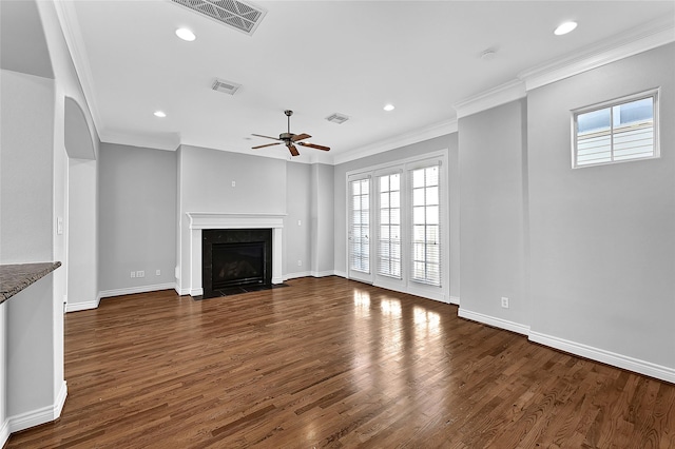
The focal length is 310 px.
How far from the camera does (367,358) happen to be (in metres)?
2.93

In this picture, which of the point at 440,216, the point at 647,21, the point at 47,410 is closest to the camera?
the point at 47,410

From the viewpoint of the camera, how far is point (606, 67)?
9.27 feet

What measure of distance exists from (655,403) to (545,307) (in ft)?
3.66

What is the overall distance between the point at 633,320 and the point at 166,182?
6822 millimetres

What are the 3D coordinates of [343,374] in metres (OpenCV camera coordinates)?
(0.05, 1.29, 2.62)

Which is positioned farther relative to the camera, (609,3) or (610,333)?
(610,333)

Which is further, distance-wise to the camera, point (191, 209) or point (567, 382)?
point (191, 209)

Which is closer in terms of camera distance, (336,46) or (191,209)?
(336,46)

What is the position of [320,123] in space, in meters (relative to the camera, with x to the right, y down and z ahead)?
(-0.28, -1.60, 4.88)

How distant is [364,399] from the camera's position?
7.36ft

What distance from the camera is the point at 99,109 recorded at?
4180mm

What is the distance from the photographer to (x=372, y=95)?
384 cm

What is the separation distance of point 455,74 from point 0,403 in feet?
14.7

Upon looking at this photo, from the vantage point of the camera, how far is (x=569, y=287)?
3.06 meters

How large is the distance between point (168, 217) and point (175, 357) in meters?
3.61

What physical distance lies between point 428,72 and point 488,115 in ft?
3.74

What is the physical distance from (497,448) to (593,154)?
9.03ft

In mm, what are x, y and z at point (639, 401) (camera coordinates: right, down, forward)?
(2207, 1290, 2238)

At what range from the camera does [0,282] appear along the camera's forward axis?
4.09ft

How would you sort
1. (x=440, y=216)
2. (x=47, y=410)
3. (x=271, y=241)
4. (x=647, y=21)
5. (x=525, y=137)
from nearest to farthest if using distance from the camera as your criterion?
(x=47, y=410), (x=647, y=21), (x=525, y=137), (x=440, y=216), (x=271, y=241)

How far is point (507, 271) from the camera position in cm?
369

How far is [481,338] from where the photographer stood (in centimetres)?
341
